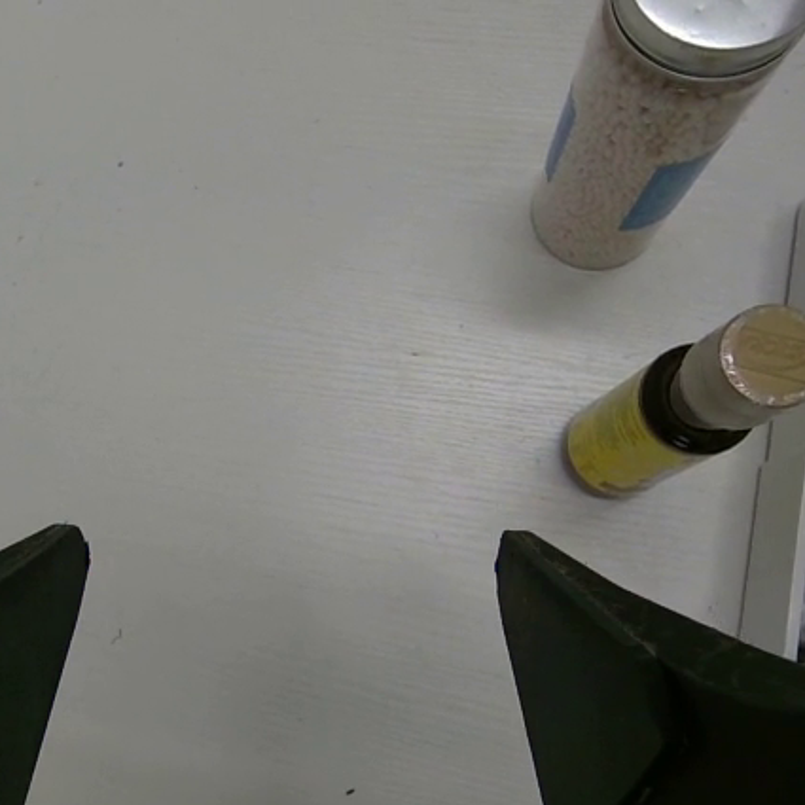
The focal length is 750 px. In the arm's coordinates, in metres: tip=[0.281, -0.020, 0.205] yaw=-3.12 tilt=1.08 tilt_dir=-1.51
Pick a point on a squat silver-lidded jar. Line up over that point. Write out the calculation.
Squat silver-lidded jar: at (671, 74)
Spot straight below the gripper: (337, 579)
Error right in the picture ≈ 0.107 m
Error up in the picture ≈ 0.143 m
Picture right, in the arm's axes = (cos(yaw), sin(yaw)) = (cos(-3.12), sin(-3.12)) = (-1.000, -0.022)
Picture up, in the arm's axes = (-sin(yaw), cos(yaw)) = (0.022, -1.000)
Move = error right * picture right + error up * picture up = 0.107 * (-1.000, -0.022) + 0.143 * (0.022, -1.000) = (-0.104, -0.145) m
Goal = tip + move = (0.281, -0.020) + (-0.104, -0.145) = (0.177, -0.165) m
Distance to move = sqrt((-0.104)^2 + (-0.145)^2) = 0.178 m
Lined up before moving (within 0.02 m)? 0.178 >= 0.02, so no
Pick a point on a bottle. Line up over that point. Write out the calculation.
Bottle: at (688, 408)
Spot straight below the gripper: (337, 579)
Error right in the picture ≈ 0.108 m
Error up in the picture ≈ 0.045 m
Picture right, in the arm's axes = (cos(yaw), sin(yaw)) = (cos(-3.12), sin(-3.12)) = (-1.000, -0.022)
Picture up, in the arm's axes = (-sin(yaw), cos(yaw)) = (0.022, -1.000)
Move = error right * picture right + error up * picture up = 0.108 * (-1.000, -0.022) + 0.045 * (0.022, -1.000) = (-0.107, -0.047) m
Goal = tip + move = (0.281, -0.020) + (-0.107, -0.047) = (0.174, -0.067) m
Distance to move = sqrt((-0.107)^2 + (-0.047)^2) = 0.117 m
Lined up before moving (within 0.02 m)? 0.117 >= 0.02, so no
